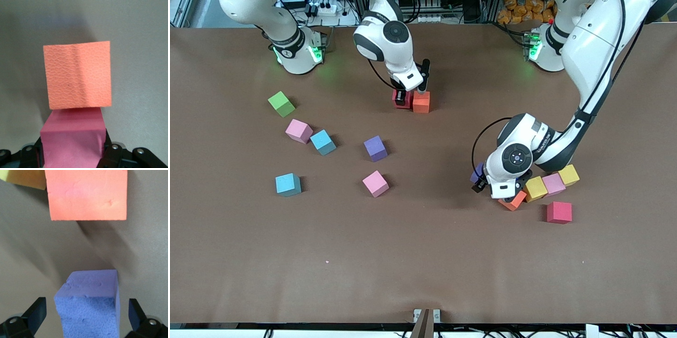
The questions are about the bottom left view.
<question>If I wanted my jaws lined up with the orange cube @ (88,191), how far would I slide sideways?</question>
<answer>Right by 0.005 m</answer>
